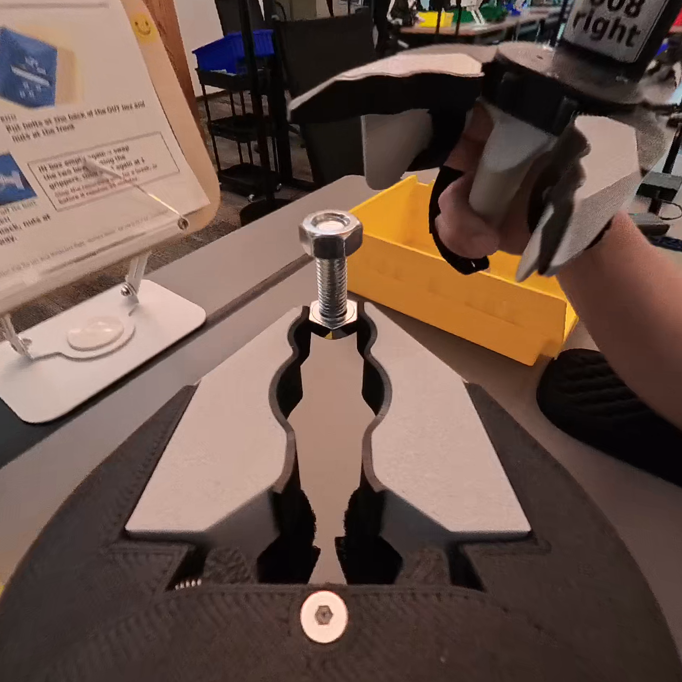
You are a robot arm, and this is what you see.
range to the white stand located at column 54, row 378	42.7 cm
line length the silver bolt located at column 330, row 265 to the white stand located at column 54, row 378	44.4 cm
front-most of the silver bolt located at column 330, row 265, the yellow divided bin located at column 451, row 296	the silver bolt
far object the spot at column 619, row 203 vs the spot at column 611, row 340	the spot at column 611, row 340
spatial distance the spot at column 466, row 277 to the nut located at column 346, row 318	32.3 cm
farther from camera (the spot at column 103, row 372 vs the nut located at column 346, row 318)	the spot at column 103, row 372
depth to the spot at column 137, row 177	38.2 cm
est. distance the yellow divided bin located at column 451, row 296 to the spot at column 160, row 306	37.8 cm
